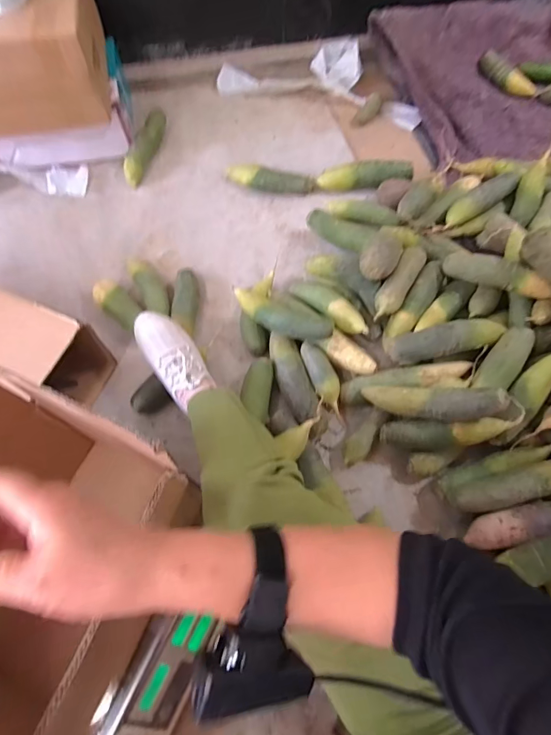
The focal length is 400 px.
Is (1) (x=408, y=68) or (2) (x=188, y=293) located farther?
(1) (x=408, y=68)

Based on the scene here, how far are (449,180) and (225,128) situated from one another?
641 millimetres

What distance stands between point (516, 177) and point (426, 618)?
105.8 centimetres

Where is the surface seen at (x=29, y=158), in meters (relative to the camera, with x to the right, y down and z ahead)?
(-0.637, -0.542, 1.048)

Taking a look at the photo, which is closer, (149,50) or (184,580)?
(184,580)

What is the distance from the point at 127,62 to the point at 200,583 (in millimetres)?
1438

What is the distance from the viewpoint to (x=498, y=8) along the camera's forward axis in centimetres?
122.6

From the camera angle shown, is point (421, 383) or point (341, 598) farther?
point (421, 383)

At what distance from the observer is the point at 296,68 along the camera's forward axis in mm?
1228

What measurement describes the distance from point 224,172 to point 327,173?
0.275 meters

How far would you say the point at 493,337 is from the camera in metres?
0.751

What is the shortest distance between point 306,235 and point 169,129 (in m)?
0.531

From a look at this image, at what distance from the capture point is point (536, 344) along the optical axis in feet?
2.466

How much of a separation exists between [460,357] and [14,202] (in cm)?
114.1

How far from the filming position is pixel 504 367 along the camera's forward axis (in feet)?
2.390

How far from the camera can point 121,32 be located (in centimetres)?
112.2

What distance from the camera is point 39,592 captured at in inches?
8.68

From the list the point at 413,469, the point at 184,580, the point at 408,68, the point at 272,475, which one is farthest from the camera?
the point at 408,68

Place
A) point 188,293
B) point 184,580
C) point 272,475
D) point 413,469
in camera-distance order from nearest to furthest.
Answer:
point 184,580
point 272,475
point 413,469
point 188,293

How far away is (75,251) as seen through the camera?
0.986 metres

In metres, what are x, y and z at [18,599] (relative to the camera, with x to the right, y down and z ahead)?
(-0.140, 0.127, 0.222)

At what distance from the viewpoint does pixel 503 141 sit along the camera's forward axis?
1135mm

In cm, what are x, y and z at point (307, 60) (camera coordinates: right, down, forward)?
(9.8, -93.9, 123.3)
